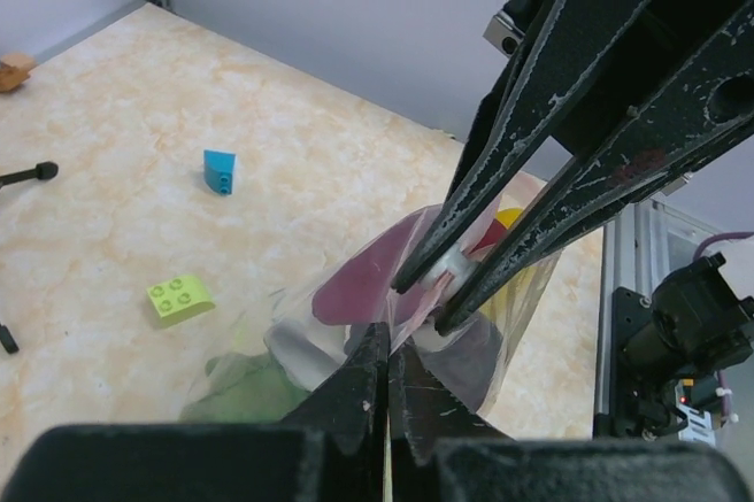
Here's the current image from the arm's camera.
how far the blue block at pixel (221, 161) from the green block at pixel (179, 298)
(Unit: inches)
Just about 6.5 inches.
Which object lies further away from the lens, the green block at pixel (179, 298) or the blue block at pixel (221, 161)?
The blue block lies farther out.
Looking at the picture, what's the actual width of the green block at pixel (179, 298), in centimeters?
Close to 4.4 centimeters.
